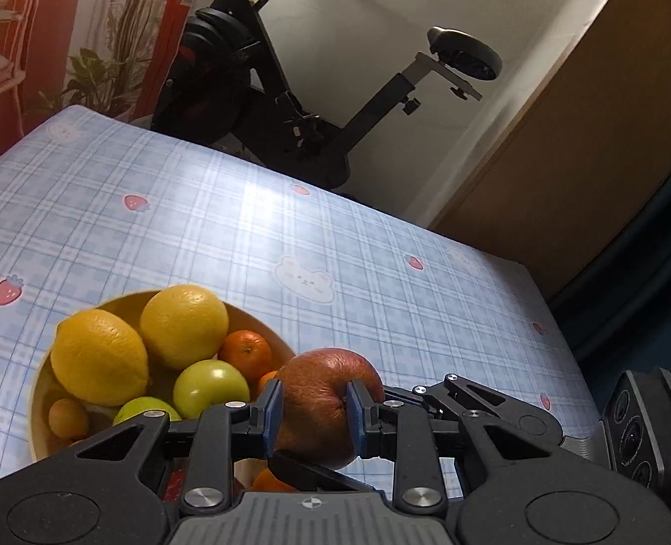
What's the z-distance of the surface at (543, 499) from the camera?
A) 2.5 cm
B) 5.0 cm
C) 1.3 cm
B
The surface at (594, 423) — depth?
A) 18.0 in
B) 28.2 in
A
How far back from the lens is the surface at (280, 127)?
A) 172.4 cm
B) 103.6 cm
B
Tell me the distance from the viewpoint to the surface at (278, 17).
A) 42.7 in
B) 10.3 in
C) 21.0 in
A
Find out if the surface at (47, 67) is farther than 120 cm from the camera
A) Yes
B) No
B
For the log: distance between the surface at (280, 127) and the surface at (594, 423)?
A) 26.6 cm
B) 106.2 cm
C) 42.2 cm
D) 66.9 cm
B
